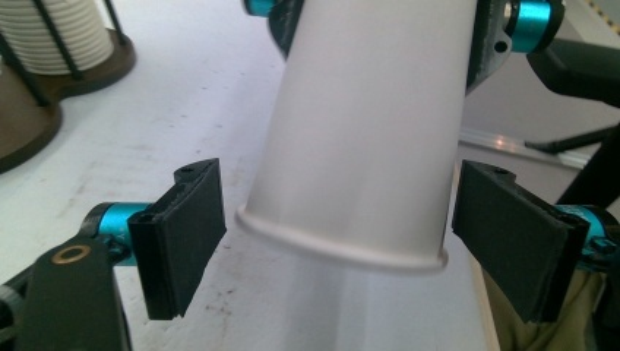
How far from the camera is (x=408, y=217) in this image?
0.093 meters

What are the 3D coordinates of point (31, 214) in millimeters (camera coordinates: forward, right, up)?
(196, -173, -25)

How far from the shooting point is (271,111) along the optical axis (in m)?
0.283

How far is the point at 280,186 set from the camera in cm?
9.7

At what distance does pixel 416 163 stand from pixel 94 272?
8.3cm

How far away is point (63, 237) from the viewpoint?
188mm

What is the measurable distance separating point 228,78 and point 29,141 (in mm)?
164

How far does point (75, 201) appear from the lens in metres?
0.205

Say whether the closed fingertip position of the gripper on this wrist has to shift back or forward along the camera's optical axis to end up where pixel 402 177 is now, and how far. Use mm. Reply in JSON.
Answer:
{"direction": "back", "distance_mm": 19}

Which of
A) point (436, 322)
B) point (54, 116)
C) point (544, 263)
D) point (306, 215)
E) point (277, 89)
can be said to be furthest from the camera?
point (277, 89)

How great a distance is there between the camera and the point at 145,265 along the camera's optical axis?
68mm

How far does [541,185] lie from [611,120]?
26.79 inches

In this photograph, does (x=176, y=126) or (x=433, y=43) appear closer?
(x=433, y=43)

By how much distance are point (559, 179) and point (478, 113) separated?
396mm

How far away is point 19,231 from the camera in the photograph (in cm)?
18.8

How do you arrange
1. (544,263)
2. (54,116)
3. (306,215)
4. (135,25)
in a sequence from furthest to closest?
(135,25), (54,116), (306,215), (544,263)

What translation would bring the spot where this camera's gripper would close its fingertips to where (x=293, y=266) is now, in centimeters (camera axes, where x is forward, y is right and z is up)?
(7.7, -2.0, -4.9)

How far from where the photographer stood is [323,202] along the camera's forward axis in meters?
0.093

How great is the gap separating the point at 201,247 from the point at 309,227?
31mm

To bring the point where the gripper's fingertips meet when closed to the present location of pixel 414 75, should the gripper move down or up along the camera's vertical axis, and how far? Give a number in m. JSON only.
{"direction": "up", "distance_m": 0.036}

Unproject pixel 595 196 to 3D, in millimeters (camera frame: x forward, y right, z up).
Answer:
(370, 339, -26)

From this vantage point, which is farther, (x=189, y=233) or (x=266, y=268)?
(x=266, y=268)

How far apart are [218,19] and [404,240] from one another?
393 mm

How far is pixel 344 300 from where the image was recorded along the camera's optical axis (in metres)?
0.179

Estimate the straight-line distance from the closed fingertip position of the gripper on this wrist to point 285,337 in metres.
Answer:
0.096

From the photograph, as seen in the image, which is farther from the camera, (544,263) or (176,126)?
(176,126)

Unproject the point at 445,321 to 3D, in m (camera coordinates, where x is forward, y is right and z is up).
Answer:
(0.177, 0.077, -0.082)
